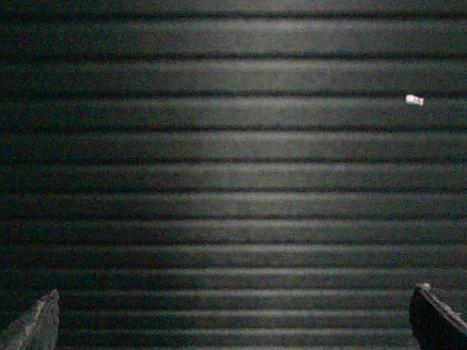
- Identify whether the small white fleck seen at 415,100 is left or right of the gripper in the image.
- Right.
- Advance the TCP 9.2 centimetres along its approach direction: would it remain short of the small white fleck seen at 415,100? Return a boolean.
- True
